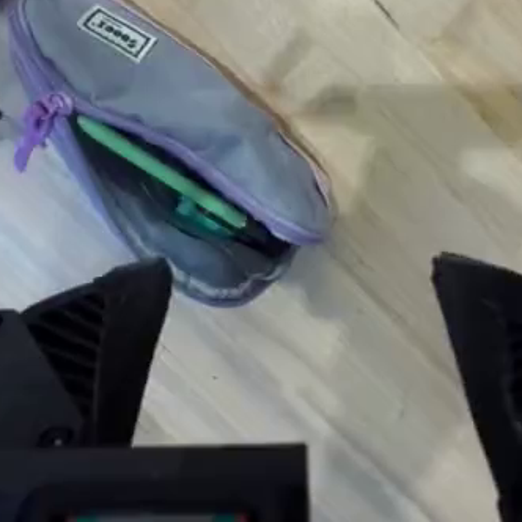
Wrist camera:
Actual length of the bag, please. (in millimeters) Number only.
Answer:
200
